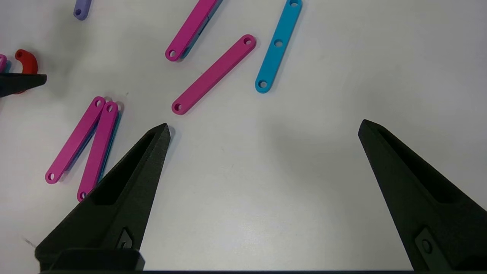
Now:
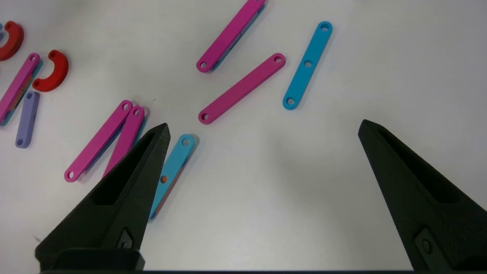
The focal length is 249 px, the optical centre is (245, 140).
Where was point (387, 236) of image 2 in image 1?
[365, 212]
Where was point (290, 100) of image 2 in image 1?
[262, 83]
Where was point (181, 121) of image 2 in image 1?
[155, 113]
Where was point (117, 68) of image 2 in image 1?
[87, 64]
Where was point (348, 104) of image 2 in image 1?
[322, 82]
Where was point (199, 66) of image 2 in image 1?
[168, 55]
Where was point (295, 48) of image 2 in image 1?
[264, 28]
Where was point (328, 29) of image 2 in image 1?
[298, 4]
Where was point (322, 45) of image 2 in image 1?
[292, 22]
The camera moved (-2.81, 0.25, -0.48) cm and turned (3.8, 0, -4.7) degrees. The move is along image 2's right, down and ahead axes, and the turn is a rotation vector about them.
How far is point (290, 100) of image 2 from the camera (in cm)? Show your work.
In image 1: (262, 83)
Lens distortion: small
With the camera's turn undone = (262, 83) rotated by (-3.8, 0, 4.7) degrees = (266, 102)
Shift in x = 266 - 290 = -24 px
Pixels from centre = 266 - 245 = 21 px
Depth = (focal length * move right - pixels from centre * move ahead) / shift = (249 * (-2.81) - 21 * (-0.48)) / (-24) = (-699.69 - (-10.08)) / (-24) = -689.61 / (-24) = 28.7 cm
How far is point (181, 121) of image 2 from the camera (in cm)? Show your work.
In image 1: (155, 113)
Lens distortion: small
With the camera's turn undone = (155, 113) rotated by (-3.8, 0, 4.7) degrees = (157, 122)
Shift in x = 157 - 181 = -24 px
Pixels from centre = 157 - 245 = -88 px
Depth = (focal length * move right - pixels from centre * move ahead) / shift = (249 * (-2.81) - (-88) * (-0.48)) / (-24) = (-699.69 - 42.24) / (-24) = -741.93 / (-24) = 30.9 cm
